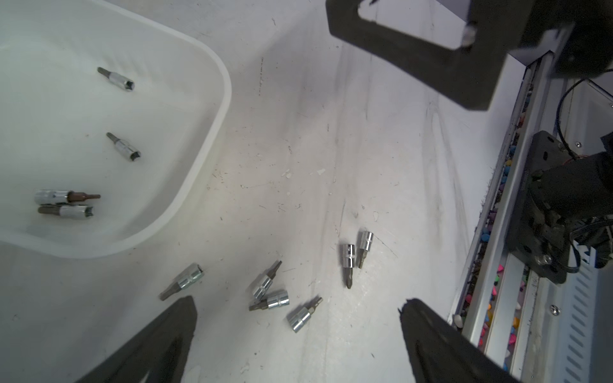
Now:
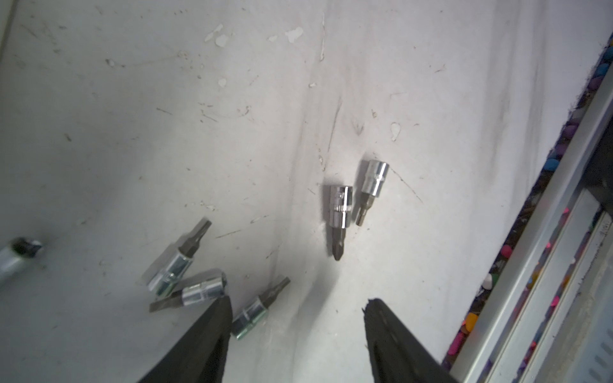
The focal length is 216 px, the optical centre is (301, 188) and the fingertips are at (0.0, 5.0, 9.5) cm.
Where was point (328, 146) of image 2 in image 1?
[340, 223]
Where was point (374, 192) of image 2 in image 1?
[366, 248]
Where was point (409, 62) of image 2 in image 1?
[379, 181]
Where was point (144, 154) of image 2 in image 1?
[252, 226]
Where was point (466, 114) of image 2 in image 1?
[416, 207]
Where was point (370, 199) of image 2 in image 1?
[364, 252]
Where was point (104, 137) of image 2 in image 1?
[236, 218]
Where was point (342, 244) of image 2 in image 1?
[351, 277]
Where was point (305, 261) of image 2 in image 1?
[330, 288]
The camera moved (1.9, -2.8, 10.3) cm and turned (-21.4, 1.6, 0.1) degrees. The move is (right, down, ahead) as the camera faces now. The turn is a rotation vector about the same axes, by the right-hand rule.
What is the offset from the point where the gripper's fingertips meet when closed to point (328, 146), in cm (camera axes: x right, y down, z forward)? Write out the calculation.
In image 1: (340, 223)
Lens distortion: small
Corrected for the turn = (340, 223) rotated by (21.4, -1.6, -0.1) degrees = (334, 141)
Disparity in x = 334 - 328 = 6 px, too small to triangulate
Estimated depth ≈ 11.8 cm
Right of the camera = (x - centre x) · depth / focal length = (328 - 301) · 11.8 / 216 = 1.5 cm
Down from the camera = (y - centre y) · depth / focal length = (146 - 188) · 11.8 / 216 = -2.3 cm
From the fingertips = (right, down, depth) - fingertips = (1.5, -2.3, 11.8) - (0.0, 5.0, 9.5) = (1.5, -7.3, 2.3) cm
Between the fingers? no
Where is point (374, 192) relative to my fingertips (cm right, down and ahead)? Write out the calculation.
In image 1: (366, 248)
Lens distortion: small, but non-square pixels can throw off triangulation
Estimated depth ≈ 11.4 cm
Right of the camera = (x - centre x) · depth / focal length = (374 - 301) · 11.4 / 216 = 3.9 cm
Down from the camera = (y - centre y) · depth / focal length = (192 - 188) · 11.4 / 216 = 0.2 cm
From the fingertips = (right, down, depth) - fingertips = (3.9, 0.2, 11.4) - (0.0, 5.0, 9.5) = (3.9, -4.8, 1.9) cm
Between the fingers? no
